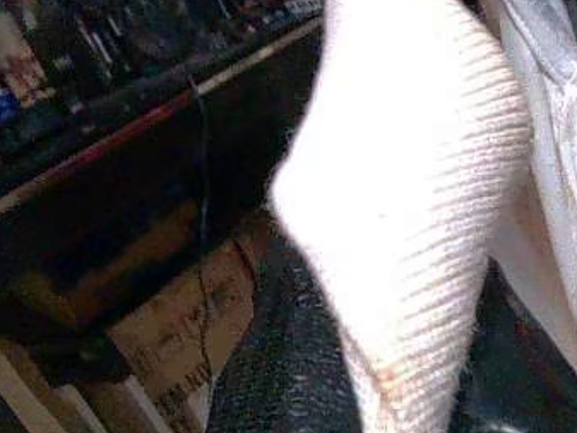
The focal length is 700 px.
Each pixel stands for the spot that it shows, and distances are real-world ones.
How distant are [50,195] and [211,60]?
251mm

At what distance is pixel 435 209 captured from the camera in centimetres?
6.0

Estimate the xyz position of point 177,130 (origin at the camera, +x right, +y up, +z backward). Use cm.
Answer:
(-11.8, 9.1, -75.1)

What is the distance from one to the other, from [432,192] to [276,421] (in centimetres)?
2.4

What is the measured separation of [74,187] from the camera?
688 mm

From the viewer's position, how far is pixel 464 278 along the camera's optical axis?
6.0cm

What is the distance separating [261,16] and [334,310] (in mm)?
877

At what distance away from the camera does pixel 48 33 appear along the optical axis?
103.5cm

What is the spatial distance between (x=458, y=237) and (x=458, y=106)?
1.2 centimetres

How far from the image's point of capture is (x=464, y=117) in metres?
0.06

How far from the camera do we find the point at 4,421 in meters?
0.69

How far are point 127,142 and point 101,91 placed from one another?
316mm

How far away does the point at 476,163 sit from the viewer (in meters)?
0.06

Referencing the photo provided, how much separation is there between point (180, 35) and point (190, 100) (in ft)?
0.88

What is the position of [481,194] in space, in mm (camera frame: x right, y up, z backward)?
(17, 2, -62)

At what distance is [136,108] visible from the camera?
733mm

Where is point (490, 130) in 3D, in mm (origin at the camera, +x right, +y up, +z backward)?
(18, 8, -62)

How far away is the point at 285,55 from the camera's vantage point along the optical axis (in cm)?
83.0
